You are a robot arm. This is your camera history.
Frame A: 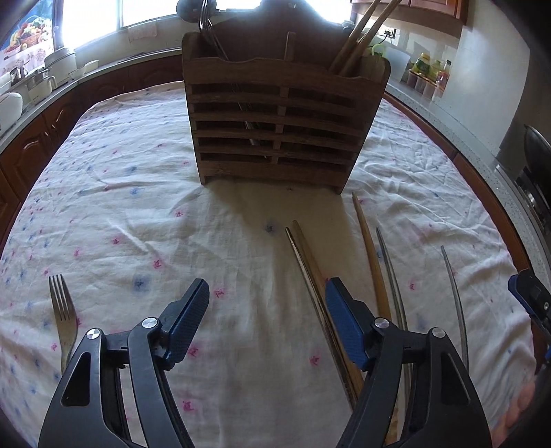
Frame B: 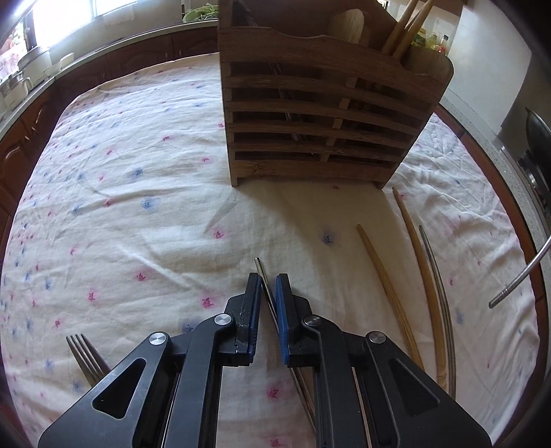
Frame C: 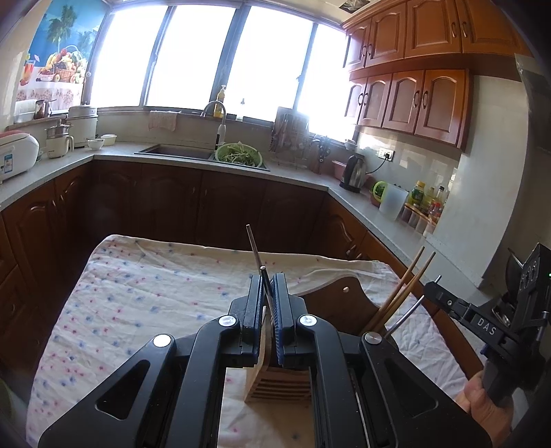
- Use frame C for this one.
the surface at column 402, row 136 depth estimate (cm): 105.5
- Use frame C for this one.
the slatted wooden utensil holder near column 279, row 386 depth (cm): 17.3
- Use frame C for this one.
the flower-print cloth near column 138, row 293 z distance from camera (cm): 31.7
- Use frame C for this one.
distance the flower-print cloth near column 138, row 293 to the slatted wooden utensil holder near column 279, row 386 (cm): 28.4
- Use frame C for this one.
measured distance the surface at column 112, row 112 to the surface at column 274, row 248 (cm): 172.5
